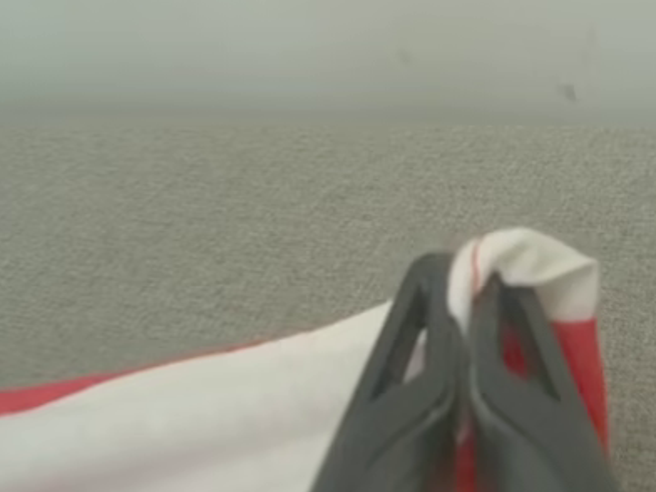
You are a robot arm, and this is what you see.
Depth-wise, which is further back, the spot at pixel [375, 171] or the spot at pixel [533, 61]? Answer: the spot at pixel [533, 61]
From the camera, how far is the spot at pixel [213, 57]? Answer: 530 mm
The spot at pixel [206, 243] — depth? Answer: 276 mm
